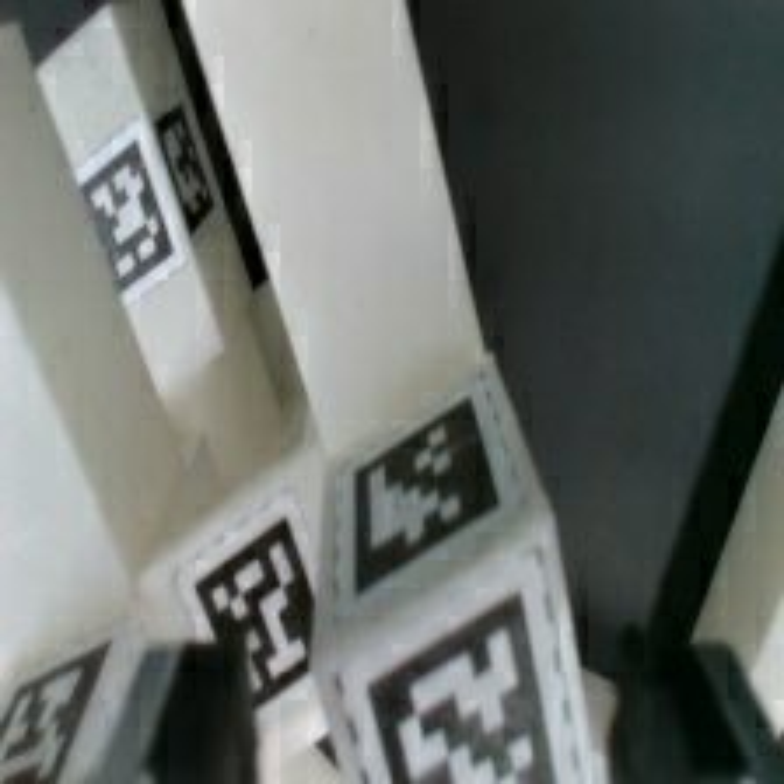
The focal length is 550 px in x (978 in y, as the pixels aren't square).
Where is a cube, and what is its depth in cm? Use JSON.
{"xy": [446, 642], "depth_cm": 7.1}
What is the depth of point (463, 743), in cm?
7.5
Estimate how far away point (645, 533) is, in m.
0.222
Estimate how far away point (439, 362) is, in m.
0.096
